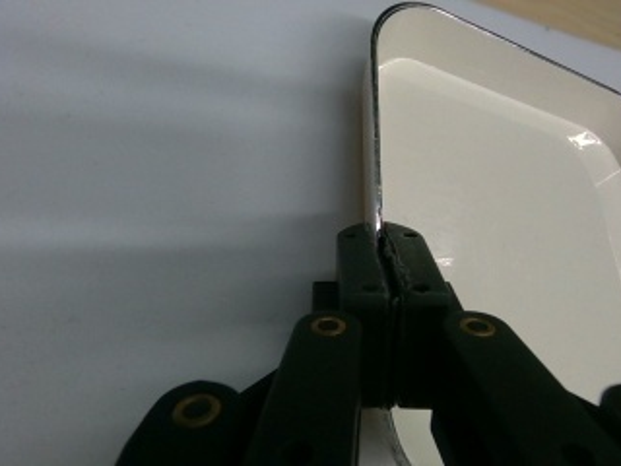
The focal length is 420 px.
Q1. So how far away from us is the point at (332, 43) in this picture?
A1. 167 millimetres

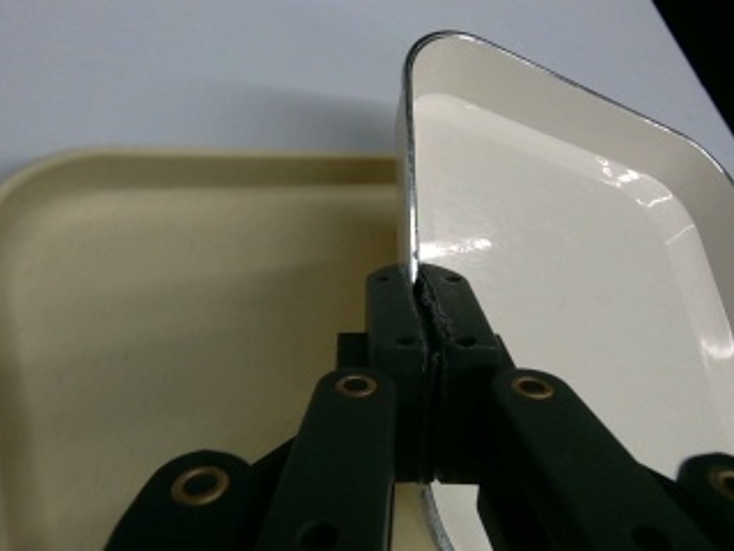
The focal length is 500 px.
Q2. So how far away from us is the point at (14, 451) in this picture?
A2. 111 millimetres

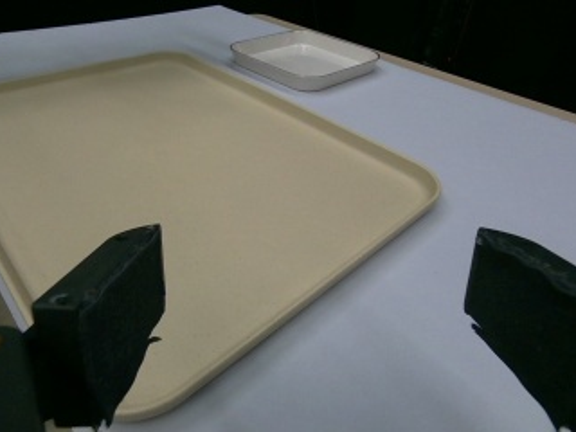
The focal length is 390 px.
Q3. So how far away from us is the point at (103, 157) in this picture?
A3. 307 millimetres

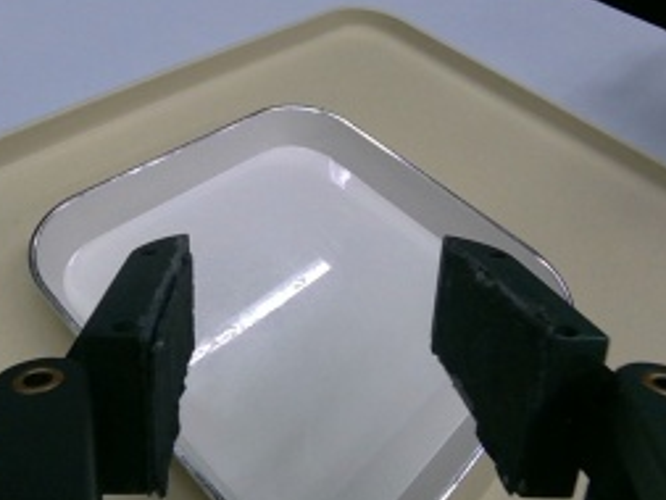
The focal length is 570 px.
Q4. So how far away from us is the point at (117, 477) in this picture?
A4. 70 millimetres

